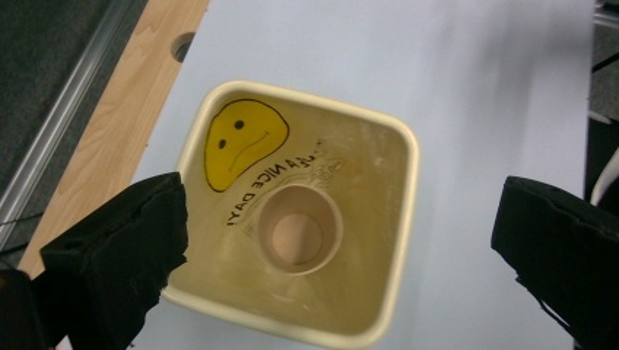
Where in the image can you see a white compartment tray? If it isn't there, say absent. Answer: absent
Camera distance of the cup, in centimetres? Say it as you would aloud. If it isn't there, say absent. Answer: thirty-three centimetres
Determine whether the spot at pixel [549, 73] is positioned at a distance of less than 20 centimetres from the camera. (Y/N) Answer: N
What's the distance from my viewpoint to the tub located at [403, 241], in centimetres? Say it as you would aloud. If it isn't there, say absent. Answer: twenty centimetres
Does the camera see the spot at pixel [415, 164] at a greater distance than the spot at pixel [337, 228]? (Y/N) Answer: N
